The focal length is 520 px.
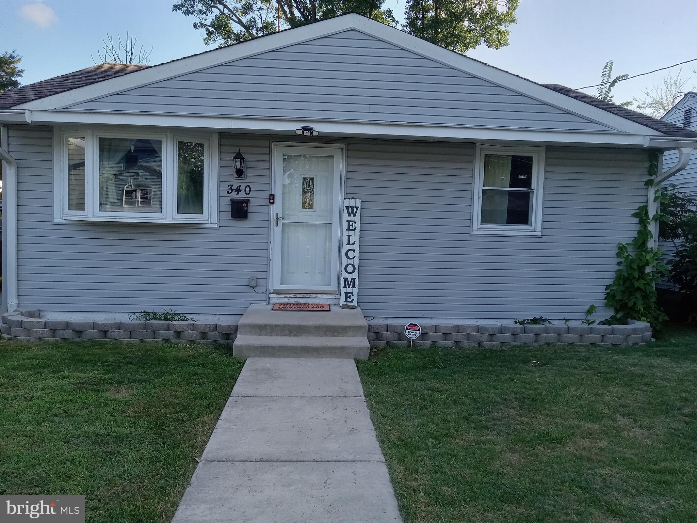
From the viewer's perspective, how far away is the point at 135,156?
6293mm

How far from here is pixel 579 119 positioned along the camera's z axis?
20.7 ft

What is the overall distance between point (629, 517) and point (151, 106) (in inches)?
228

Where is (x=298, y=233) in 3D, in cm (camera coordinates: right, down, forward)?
(-65, -37, 681)

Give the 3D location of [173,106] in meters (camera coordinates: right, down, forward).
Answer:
(-2.00, -1.76, 5.95)

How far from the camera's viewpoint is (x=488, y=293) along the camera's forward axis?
22.5ft

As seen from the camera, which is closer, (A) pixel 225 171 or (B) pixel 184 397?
(B) pixel 184 397

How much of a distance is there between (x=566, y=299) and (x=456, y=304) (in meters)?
1.48

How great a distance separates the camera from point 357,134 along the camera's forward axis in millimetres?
6160

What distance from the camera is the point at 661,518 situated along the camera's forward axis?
275 cm

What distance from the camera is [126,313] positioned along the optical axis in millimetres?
6512

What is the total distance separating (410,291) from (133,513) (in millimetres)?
4610

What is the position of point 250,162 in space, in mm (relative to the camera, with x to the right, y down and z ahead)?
(-1223, -1232, 6496)

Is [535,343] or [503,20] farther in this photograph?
[503,20]

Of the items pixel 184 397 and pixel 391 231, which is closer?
pixel 184 397

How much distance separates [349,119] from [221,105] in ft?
4.88

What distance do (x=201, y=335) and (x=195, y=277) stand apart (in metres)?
0.83

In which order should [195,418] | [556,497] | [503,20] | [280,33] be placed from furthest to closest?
1. [503,20]
2. [280,33]
3. [195,418]
4. [556,497]

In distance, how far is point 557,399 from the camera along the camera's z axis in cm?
450

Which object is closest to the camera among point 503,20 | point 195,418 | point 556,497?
point 556,497

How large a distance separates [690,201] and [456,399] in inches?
270

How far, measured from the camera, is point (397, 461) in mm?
3301

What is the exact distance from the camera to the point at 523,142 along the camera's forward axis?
6465 millimetres
